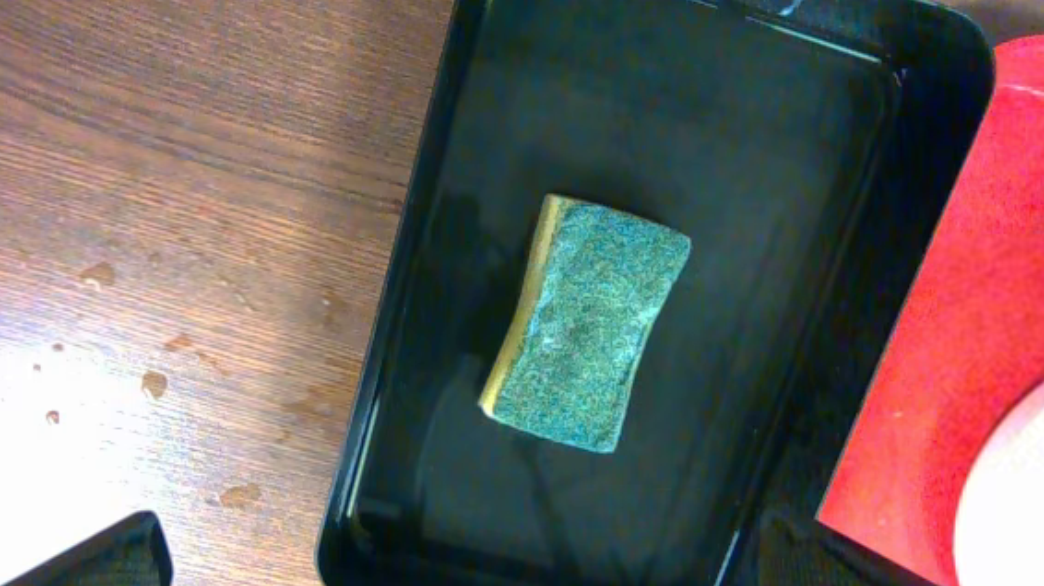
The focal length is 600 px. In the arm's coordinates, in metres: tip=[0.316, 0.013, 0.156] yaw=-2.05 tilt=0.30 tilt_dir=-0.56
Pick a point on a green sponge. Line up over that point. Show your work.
Green sponge: at (609, 257)
Where the gripper would land: (456, 348)
Offset right in the image: about 0.059 m
Offset up in the image: about 0.041 m
Image right, in the arm's axes = (cos(yaw), sin(yaw)) = (cos(-2.05), sin(-2.05)) = (-0.461, -0.887)
Image up, in the arm's axes = (-sin(yaw), cos(yaw)) = (0.887, -0.461)
Move = offset right * image right + offset up * image up = 0.059 * (-0.461, -0.887) + 0.041 * (0.887, -0.461) = (0.009, -0.071) m
Target = tip + move = (0.316, 0.013) + (0.009, -0.071) = (0.325, -0.058) m
Distance to move = sqrt(0.009^2 + (-0.071)^2) = 0.072 m
Lined up before moving (within 0.02 m)? 0.072 >= 0.02, so no
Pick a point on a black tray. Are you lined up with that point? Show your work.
Black tray: at (766, 128)
Where the gripper would land: (456, 348)
Offset right in the image: about 0.128 m
Offset up in the image: about 0.094 m
Image right, in the arm's axes = (cos(yaw), sin(yaw)) = (cos(-2.05), sin(-2.05)) = (-0.461, -0.887)
Image up, in the arm's axes = (-sin(yaw), cos(yaw)) = (0.887, -0.461)
Move = offset right * image right + offset up * image up = 0.128 * (-0.461, -0.887) + 0.094 * (0.887, -0.461) = (0.024, -0.157) m
Target = tip + move = (0.316, 0.013) + (0.024, -0.157) = (0.340, -0.144) m
Distance to move = sqrt(0.024^2 + (-0.157)^2) = 0.159 m
Lined up (within 0.02 m)? 0.159 >= 0.02, so no
